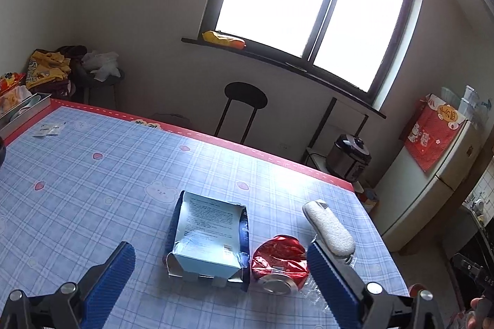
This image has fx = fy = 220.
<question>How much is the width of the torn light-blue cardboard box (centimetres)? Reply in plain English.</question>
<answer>The breadth of the torn light-blue cardboard box is about 14.1cm.</answer>
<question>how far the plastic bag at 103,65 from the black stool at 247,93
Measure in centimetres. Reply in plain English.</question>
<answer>The black stool at 247,93 lies at a distance from the plastic bag at 103,65 of about 80.6cm.</answer>
